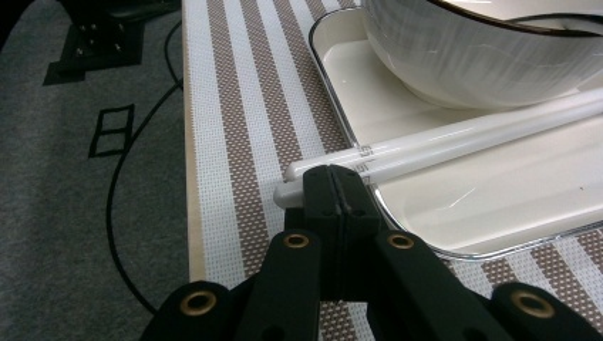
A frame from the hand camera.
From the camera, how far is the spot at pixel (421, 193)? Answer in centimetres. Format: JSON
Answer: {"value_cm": 14}
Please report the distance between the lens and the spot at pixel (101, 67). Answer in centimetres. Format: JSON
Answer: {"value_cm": 117}
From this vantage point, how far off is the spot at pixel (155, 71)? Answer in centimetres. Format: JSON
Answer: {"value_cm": 116}
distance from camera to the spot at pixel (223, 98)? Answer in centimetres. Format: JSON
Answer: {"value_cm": 16}
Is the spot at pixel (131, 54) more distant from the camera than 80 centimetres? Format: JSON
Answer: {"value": true}
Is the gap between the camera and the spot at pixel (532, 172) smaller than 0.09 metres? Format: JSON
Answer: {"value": false}
